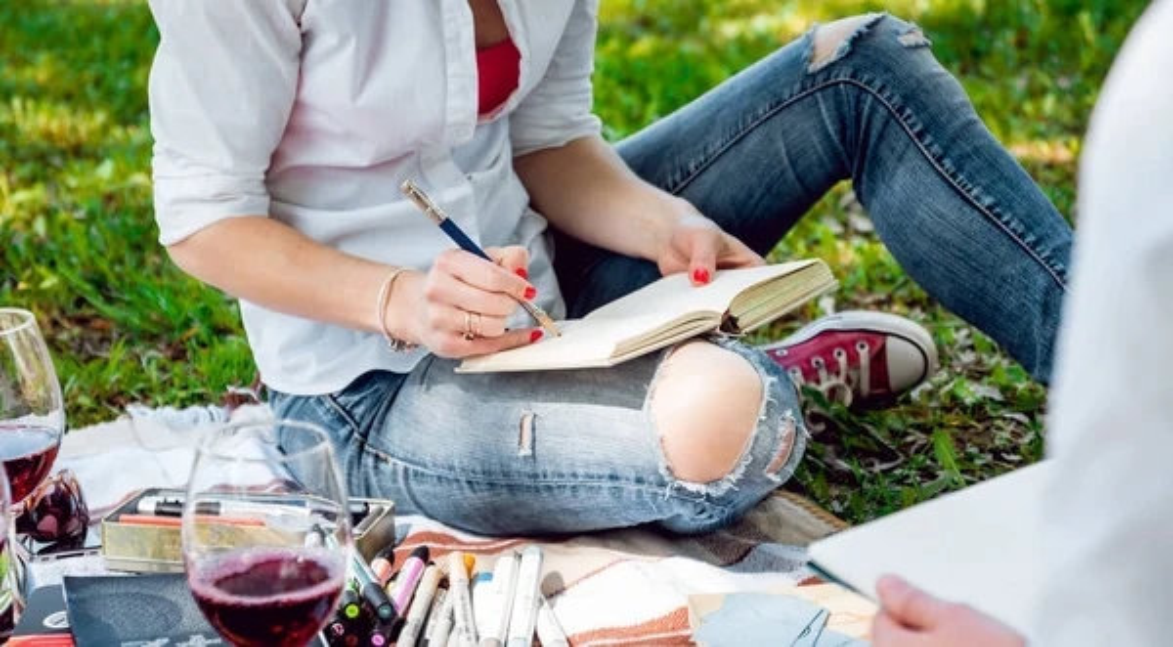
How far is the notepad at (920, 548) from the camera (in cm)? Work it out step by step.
Opposite edges: (807, 549), (1037, 548)
Actual span parallel to the image plane ≈ 14.7 cm
Span in the image = √((1037 - 807)² + (549 - 548)²) = 230 px
Focal length ≈ 2600 px
Depth = focal length · actual span / span in the image = 2600 · 14.7 / 230 = 166.2 cm
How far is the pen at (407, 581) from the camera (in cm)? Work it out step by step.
Opposite edges: (428, 547), (397, 614)
Actual span parallel to the image plane ≈ 5.9 cm
Span in the image = √((428 - 397)² + (614 - 547)²) = 74 px
Depth = focal length · actual span / span in the image = 2600 · 5.9 / 74 = 207.3 cm
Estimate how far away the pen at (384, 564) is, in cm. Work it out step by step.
Opposite edges: (383, 550), (383, 585)
Actual span parallel to the image plane ≈ 2.8 cm
Span in the image = 585 - 550 = 35 px
Depth = focal length · actual span / span in the image = 2600 · 2.8 / 35 = 208.0 cm
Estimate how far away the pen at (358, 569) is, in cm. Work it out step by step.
Opposite edges: (315, 525), (396, 619)
Actual span parallel to the image plane ≈ 9.5 cm
Span in the image = √((396 - 315)² + (619 - 525)²) = 124 px
Depth = focal length · actual span / span in the image = 2600 · 9.5 / 124 = 199.2 cm
